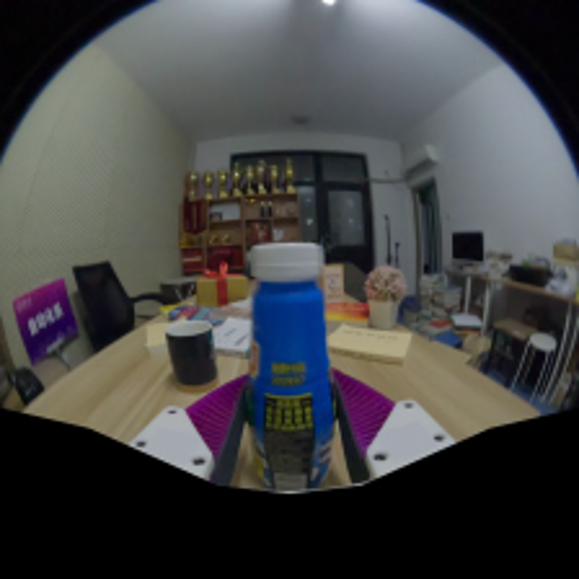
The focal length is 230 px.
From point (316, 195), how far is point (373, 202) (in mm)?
985

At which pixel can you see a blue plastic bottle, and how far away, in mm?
(288, 350), 100 mm

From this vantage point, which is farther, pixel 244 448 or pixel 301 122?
pixel 301 122

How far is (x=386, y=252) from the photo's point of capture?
3.610m

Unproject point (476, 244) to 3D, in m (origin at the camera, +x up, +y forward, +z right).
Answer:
(0.503, 1.870, 2.130)

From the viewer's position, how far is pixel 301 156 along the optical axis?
10.771 feet

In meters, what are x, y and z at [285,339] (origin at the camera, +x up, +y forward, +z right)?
(-0.023, 0.100, -0.002)

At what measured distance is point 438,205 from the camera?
2.655m

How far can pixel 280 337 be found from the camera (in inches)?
3.93

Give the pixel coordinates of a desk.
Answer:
[518,280]

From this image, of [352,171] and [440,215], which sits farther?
[352,171]

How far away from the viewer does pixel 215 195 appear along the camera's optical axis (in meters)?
3.075

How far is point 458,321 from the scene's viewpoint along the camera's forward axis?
1.561 meters

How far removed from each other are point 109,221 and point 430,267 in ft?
14.433

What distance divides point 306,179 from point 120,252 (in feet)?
9.487

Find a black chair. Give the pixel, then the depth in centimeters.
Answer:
[104, 295], 116.4 centimeters

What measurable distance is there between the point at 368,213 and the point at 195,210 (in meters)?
2.763

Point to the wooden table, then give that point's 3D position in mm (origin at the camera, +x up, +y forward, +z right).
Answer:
(117, 383), at (-177, 291, -320)

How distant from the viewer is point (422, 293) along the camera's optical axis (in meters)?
2.153

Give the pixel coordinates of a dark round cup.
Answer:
(189, 350)

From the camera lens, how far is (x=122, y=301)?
134.5cm

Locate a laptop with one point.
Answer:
(47, 319)

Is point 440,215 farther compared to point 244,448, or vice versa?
point 440,215
